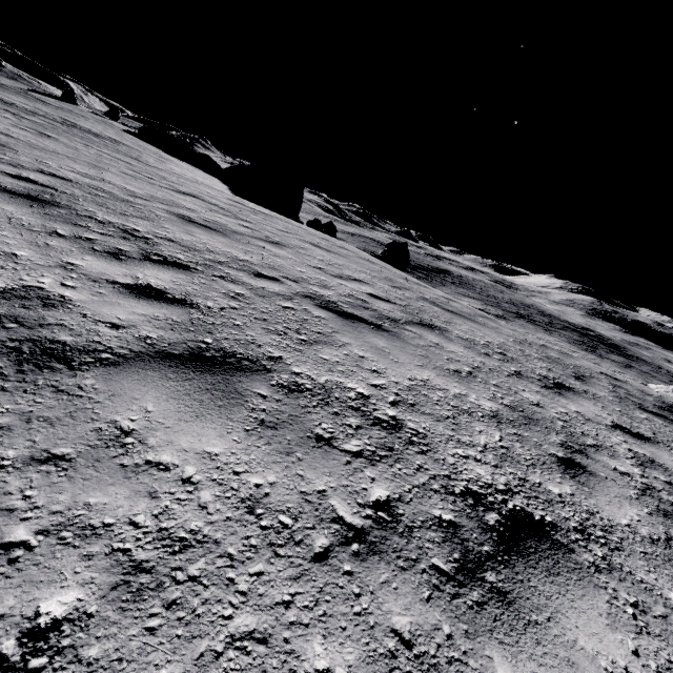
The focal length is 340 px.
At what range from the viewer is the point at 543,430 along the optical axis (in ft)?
11.0

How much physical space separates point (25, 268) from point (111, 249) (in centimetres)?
112

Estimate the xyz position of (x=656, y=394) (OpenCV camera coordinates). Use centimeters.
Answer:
(747, 136, 785)

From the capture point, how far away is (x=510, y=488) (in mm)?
2262

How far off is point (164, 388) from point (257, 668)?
140cm

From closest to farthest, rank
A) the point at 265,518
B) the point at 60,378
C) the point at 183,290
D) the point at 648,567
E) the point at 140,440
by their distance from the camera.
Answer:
the point at 265,518 < the point at 140,440 < the point at 60,378 < the point at 648,567 < the point at 183,290

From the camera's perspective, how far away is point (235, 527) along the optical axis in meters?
1.36

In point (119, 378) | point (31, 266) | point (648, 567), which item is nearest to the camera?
point (119, 378)

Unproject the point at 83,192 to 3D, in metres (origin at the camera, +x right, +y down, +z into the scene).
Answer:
(-4.19, -2.38, 5.57)

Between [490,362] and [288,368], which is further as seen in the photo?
[490,362]

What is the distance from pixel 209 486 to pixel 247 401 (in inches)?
26.9

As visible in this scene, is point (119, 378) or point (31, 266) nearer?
point (119, 378)

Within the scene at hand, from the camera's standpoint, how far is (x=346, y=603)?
4.09 feet

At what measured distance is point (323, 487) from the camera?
67.1 inches

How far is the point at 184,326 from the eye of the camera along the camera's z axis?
2.70 meters

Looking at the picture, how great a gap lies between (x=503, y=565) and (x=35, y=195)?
21.0 feet

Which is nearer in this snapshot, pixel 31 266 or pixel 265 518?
pixel 265 518

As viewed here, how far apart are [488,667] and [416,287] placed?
878 centimetres

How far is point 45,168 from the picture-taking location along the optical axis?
6215 mm

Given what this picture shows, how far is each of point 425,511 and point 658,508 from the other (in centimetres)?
238

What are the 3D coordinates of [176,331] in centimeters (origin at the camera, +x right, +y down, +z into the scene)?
(-123, -4, 258)

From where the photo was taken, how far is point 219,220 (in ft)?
25.7

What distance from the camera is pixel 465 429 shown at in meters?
2.79
